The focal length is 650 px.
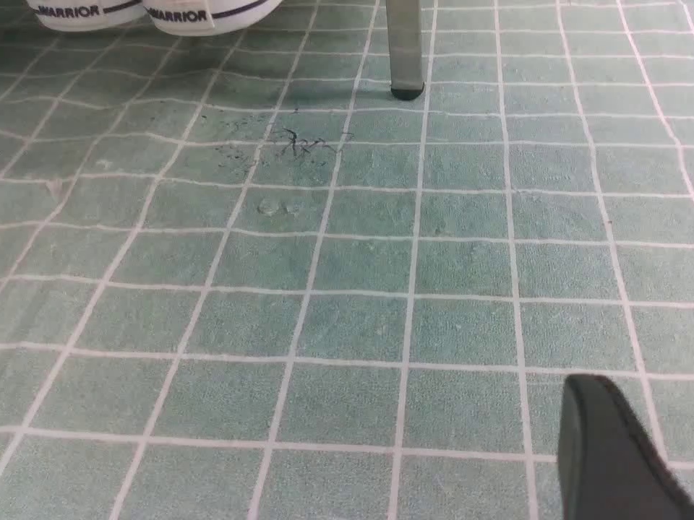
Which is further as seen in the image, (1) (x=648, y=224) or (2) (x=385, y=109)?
(2) (x=385, y=109)

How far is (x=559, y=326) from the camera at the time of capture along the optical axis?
0.906 feet

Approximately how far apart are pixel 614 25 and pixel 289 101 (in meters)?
0.24

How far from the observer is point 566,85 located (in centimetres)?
41.5

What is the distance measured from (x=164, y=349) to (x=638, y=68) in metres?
0.34

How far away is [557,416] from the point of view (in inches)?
9.65

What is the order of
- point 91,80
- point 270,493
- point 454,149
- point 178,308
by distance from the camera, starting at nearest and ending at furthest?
point 270,493
point 178,308
point 454,149
point 91,80

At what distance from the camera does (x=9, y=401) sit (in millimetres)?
278

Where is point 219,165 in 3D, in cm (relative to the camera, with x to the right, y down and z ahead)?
(-7.4, -5.5, 38.8)

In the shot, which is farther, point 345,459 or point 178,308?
point 178,308

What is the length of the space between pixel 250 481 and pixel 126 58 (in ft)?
1.22

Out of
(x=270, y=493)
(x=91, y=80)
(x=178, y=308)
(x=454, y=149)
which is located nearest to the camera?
(x=270, y=493)

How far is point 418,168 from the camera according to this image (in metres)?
0.37

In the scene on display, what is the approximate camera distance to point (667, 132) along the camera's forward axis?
368 millimetres

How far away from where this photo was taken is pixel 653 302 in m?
0.28

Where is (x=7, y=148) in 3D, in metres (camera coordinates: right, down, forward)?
(-0.214, -0.071, 0.431)

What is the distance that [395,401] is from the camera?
10.14 inches

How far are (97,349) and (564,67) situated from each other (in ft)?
1.09

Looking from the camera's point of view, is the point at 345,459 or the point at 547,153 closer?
the point at 345,459

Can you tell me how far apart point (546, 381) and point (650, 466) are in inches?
7.10

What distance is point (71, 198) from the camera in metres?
0.38

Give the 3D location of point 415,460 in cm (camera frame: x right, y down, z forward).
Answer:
(2.5, 7.4, 23.9)

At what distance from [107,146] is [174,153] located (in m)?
0.05
